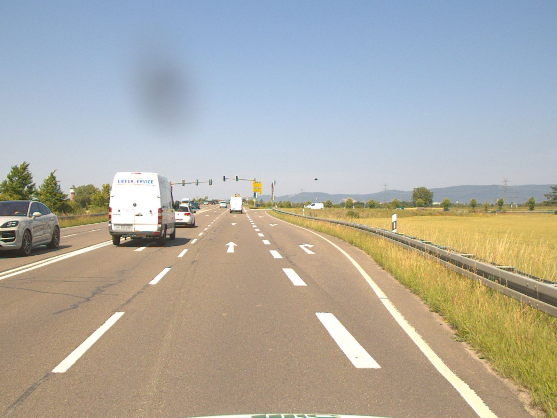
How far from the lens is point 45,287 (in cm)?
1016

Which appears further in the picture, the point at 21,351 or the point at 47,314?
the point at 47,314

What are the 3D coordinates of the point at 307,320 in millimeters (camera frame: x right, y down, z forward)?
(386, 1437, 7588)

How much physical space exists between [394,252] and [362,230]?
739cm

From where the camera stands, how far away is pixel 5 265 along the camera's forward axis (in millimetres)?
13849

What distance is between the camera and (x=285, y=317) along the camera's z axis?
7.85m

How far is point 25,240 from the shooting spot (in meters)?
17.0

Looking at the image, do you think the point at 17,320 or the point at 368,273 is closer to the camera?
the point at 17,320

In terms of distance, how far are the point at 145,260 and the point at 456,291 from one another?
9466 millimetres

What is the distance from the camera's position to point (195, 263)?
14829 mm

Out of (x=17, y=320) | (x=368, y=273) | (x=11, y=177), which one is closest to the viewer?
(x=17, y=320)

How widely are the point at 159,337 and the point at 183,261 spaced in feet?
28.7

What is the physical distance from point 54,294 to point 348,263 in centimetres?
833

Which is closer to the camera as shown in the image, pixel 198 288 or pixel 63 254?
pixel 198 288

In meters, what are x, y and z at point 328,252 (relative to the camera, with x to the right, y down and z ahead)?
(1.69, 1.39, 19.22)

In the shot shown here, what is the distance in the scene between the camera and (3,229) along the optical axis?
659 inches

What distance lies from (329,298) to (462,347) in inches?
131

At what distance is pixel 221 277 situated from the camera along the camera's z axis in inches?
473

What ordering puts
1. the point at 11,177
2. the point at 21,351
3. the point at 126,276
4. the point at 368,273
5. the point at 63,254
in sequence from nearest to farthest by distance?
the point at 21,351 < the point at 126,276 < the point at 368,273 < the point at 63,254 < the point at 11,177

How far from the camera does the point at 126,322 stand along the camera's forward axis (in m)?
7.36

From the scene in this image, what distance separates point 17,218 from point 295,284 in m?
10.6

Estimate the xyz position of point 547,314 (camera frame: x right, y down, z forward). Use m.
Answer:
(2.89, 1.08, 6.10)

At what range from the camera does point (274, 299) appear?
931cm
